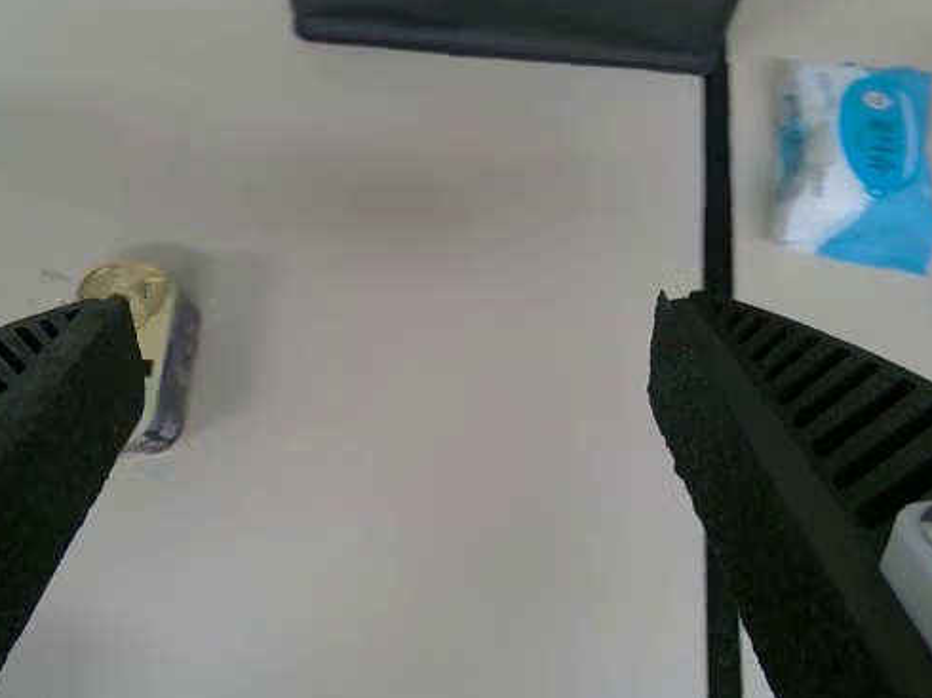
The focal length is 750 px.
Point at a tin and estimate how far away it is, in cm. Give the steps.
Position in the image: (170, 364)
Edges: (124, 261), (178, 435)
Span in pixels = √((178 − 124)² + (435 − 261)²) = 182 px
Real span ≈ 10.4 cm
Distance = focal length × real span / span in pixels = 750 × 10.4 / 182 = 42.9 cm
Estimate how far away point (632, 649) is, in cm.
38.0
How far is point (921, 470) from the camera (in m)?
0.07
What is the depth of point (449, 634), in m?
0.39
